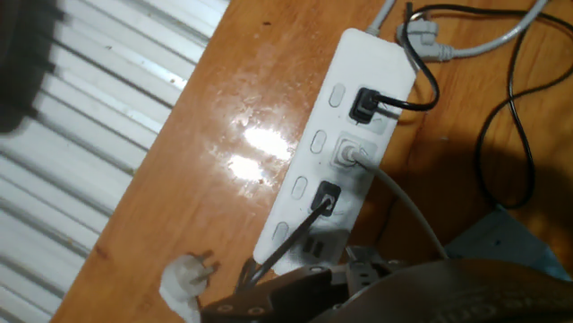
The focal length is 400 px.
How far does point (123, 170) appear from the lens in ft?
1.235

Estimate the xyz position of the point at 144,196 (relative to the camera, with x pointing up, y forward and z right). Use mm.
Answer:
(-30, 373, -136)

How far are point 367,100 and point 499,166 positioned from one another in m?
0.152

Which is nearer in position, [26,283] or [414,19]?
[414,19]

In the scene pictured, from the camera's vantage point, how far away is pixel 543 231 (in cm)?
36.8

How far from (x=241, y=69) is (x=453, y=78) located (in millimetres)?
193

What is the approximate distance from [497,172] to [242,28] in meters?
0.267

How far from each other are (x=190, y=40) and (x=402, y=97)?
19.9 centimetres

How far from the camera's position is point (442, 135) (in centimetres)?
36.9

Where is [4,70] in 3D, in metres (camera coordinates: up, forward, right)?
(0.086, 0.376, -0.267)

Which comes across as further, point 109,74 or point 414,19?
point 109,74

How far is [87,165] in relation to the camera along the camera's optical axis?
376 millimetres

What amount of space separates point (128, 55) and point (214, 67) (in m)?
0.081

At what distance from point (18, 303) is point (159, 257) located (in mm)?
141

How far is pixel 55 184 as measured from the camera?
37.6 centimetres

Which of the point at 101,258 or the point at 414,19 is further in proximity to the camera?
the point at 101,258

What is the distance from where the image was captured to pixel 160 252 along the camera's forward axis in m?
0.373

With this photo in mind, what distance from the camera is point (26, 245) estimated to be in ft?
1.235

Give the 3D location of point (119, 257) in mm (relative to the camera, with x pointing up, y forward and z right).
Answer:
(-86, 373, -158)

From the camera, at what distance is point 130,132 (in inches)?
14.84

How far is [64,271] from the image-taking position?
376 millimetres
